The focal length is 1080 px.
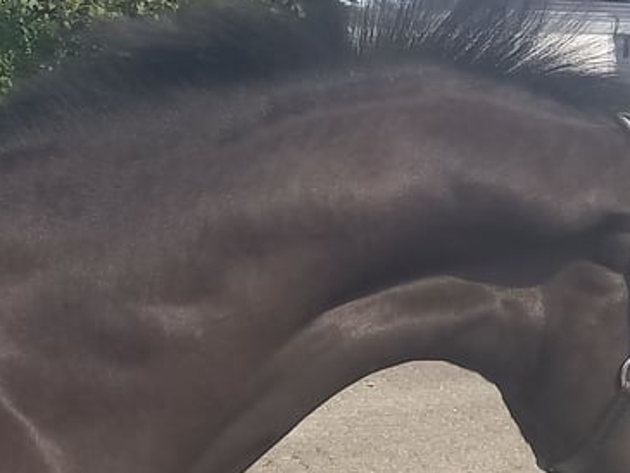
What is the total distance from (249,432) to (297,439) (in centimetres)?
474

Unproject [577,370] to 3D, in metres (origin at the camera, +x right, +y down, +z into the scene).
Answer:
(0.39, 0.20, 1.58)

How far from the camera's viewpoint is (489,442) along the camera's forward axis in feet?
19.9

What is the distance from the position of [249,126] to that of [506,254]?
427 mm

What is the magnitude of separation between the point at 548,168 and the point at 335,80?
0.36m

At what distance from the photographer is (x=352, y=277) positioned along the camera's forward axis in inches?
63.1

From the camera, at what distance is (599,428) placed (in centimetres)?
159

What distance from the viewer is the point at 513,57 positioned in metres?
1.72

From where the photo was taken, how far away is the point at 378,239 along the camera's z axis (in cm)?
159

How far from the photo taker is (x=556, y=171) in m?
1.58

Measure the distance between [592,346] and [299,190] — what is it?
1.60 feet

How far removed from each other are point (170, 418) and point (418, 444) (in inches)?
186

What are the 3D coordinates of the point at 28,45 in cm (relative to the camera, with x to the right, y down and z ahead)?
(-159, -106, 627)

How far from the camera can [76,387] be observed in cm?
147

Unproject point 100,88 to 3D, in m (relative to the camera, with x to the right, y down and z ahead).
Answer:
(-0.32, -0.22, 1.68)

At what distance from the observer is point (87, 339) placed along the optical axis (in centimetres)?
149

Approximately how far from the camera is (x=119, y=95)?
5.50ft

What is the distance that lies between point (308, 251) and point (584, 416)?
1.59 ft
